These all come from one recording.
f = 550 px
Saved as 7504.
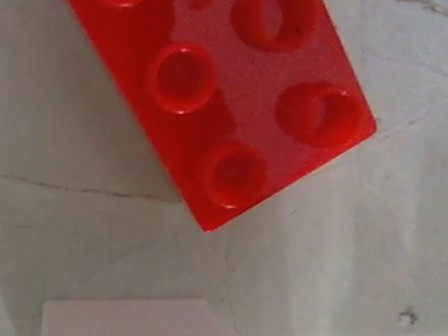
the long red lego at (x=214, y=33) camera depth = 80 mm
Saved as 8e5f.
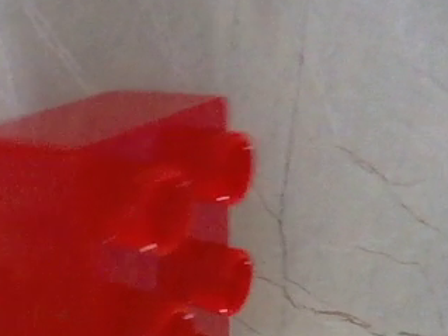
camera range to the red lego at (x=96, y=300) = 65 mm
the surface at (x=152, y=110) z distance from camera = 75 mm
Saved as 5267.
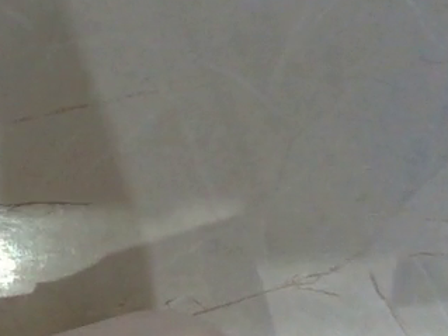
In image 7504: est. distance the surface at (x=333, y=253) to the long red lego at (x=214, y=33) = 55 mm
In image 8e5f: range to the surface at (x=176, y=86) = 86 mm
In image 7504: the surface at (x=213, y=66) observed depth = 80 mm
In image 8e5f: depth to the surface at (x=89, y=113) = 75 mm
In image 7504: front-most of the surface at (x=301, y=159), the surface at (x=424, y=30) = the surface at (x=301, y=159)
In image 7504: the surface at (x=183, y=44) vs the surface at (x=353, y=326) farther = the surface at (x=353, y=326)
